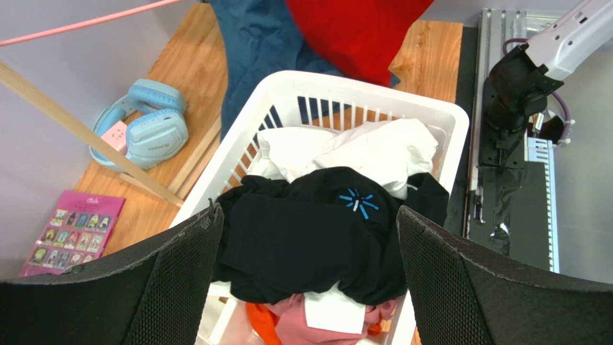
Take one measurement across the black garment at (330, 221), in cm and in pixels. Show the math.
Actual size ~ 13.2 cm
Edges: (329, 288), (331, 168)
Size in pixels = sqrt((331 - 329)**2 + (288 - 168)**2) = 120 px
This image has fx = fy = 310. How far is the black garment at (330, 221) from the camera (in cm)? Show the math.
Distance = focal length * actual size / size in pixels = 310 * 13.2 / 120 = 34.1 cm
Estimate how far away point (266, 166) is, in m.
0.511
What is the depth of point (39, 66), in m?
0.529
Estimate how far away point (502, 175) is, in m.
0.527
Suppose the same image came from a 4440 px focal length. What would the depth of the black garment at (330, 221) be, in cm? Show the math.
Distance = focal length * actual size / size in pixels = 4440 * 13.2 / 120 = 488.4 cm
